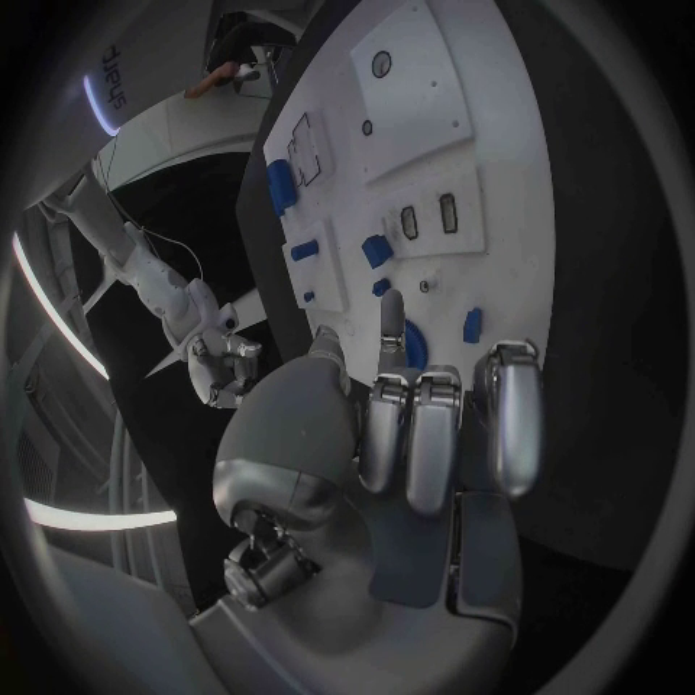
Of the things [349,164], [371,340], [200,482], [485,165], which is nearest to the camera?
[485,165]

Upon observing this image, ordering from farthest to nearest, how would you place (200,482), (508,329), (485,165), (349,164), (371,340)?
1. (200,482)
2. (371,340)
3. (349,164)
4. (508,329)
5. (485,165)

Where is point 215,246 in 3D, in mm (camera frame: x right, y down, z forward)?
(-996, -613, 1154)

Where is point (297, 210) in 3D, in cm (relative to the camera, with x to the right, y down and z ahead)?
(-8.5, -18.2, 27.8)

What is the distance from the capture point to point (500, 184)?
91mm

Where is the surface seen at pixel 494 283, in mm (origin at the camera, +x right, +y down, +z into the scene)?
(113, -42, 123)

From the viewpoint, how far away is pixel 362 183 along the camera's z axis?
0.166m

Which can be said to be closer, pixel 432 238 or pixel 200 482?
pixel 432 238

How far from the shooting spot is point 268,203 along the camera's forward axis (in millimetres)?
349

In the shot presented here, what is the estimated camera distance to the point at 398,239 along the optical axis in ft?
0.546

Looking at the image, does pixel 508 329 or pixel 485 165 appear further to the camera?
pixel 508 329

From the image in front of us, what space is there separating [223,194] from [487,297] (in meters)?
1.722

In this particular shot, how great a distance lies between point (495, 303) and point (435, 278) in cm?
5.7

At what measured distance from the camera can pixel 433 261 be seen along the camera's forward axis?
6.20 inches

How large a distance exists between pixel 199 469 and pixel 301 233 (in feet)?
4.943

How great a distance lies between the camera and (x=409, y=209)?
0.476 ft

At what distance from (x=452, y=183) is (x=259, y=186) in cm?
41.8

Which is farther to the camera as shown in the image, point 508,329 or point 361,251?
point 361,251

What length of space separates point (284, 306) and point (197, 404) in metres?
1.075

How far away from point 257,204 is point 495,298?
50.5cm

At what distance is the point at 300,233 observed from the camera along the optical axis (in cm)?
27.4

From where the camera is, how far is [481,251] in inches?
4.54

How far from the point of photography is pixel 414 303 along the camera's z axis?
0.631ft
